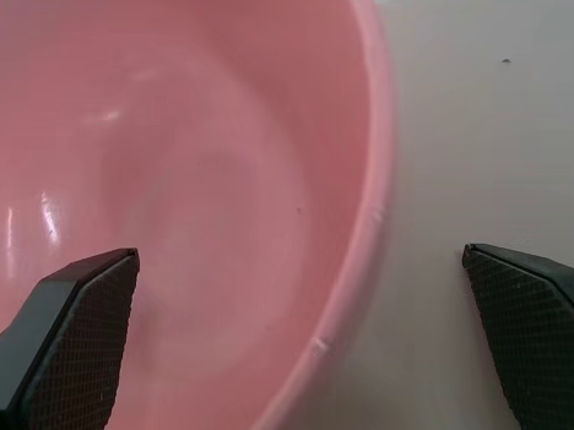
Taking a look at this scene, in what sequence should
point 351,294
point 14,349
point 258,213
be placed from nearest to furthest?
point 14,349, point 351,294, point 258,213

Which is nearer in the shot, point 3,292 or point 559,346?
point 559,346

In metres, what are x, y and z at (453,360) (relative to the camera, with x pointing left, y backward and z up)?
(-0.034, -0.102, -0.030)

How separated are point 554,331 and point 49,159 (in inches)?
5.84

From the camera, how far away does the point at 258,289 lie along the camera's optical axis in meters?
0.12

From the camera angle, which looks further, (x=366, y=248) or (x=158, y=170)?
(x=158, y=170)

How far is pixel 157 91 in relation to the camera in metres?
0.16

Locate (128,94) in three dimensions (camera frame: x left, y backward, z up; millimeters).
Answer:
(53, -159, 40)

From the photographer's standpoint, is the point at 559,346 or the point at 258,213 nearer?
the point at 559,346

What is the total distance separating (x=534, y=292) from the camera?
0.262 feet

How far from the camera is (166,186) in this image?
0.15 m

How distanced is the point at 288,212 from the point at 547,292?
2.63 inches

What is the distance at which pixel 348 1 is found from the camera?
0.08 meters

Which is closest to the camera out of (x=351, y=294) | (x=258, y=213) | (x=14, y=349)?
(x=14, y=349)

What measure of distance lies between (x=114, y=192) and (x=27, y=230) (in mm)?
30

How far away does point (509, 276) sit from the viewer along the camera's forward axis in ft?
0.29

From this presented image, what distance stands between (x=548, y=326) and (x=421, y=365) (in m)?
0.03

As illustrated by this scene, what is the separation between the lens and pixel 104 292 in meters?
0.08

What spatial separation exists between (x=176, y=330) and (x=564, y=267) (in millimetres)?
90

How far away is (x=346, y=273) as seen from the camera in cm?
8.4

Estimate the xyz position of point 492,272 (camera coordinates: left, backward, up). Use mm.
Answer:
(-38, -93, -11)

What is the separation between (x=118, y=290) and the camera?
0.293 feet

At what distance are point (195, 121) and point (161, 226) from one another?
0.111 ft
